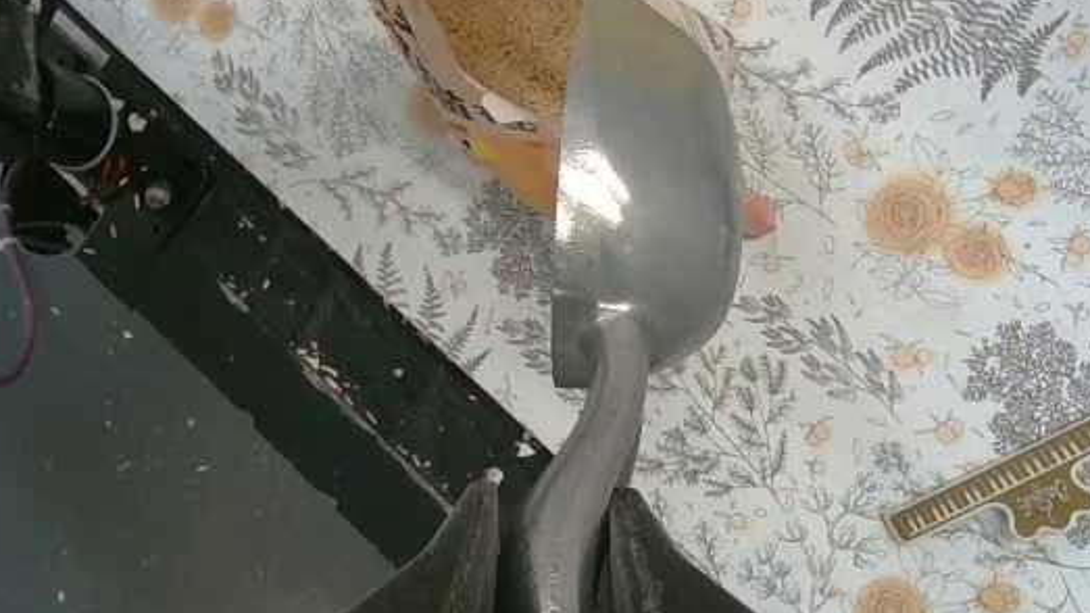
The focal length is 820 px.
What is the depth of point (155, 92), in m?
0.561
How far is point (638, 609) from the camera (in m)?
0.092
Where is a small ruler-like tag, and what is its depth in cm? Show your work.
Pixel: (1032, 482)
Edges: (1020, 451), (1058, 530)
Apparent size = √((1058 − 1020)² + (530 − 451)²) = 88 px
Actual size ≈ 4.4 cm
Distance from the camera = focal length × actual size / apparent size = 820 × 4.4 / 88 = 41.0 cm
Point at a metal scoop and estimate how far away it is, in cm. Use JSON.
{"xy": [647, 240], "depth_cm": 16.4}
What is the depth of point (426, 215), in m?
0.516
